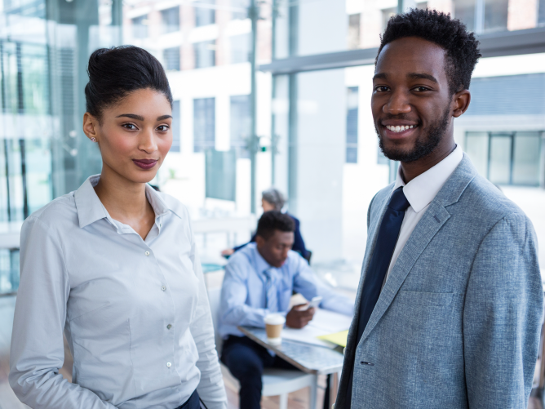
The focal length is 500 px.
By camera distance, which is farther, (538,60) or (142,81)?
(538,60)

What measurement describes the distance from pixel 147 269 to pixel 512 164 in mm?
4266

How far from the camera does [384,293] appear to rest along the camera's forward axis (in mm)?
1067

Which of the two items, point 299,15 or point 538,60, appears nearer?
point 538,60

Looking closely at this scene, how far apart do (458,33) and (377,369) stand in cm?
75

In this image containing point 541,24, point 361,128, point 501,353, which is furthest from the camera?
point 361,128

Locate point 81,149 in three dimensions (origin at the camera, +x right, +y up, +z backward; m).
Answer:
(-2.15, 0.62, -5.70)

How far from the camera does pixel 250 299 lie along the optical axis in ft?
9.72

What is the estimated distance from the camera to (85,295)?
3.81 ft

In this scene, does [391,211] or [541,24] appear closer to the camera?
[391,211]

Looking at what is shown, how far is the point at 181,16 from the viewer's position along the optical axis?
6.17 metres

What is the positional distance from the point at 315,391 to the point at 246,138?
4508 mm

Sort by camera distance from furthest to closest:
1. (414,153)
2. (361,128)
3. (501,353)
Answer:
1. (361,128)
2. (414,153)
3. (501,353)

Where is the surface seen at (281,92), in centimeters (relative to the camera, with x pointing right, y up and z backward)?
(11, 148, -662)

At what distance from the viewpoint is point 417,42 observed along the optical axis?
3.49 ft

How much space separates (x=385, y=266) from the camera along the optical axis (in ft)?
3.77

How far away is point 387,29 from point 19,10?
18.1ft

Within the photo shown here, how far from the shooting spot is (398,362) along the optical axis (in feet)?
3.38

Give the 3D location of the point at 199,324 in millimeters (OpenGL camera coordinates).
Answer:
(-208, -342, -1430)

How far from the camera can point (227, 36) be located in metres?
6.50

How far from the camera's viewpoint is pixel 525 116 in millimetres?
4528

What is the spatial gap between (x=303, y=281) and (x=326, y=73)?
12.6 feet

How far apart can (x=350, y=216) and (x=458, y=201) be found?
5344mm
